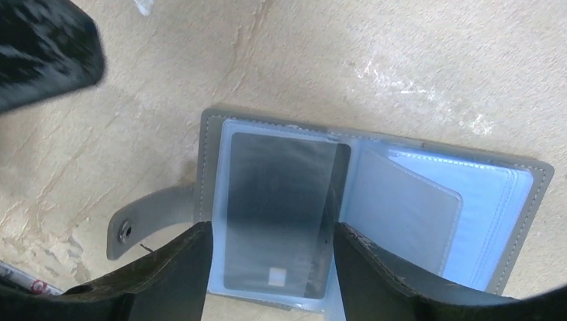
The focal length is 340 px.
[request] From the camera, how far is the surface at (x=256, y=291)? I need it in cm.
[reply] 17.8 centimetres.
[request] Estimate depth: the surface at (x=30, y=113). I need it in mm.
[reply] 168 millimetres.
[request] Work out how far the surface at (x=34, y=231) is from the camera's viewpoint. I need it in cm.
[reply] 18.9 centimetres.
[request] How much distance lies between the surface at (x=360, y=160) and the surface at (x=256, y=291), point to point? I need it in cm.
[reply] 8.9 centimetres.
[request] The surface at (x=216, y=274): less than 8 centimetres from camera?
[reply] No.
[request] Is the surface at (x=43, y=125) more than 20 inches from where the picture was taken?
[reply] No.
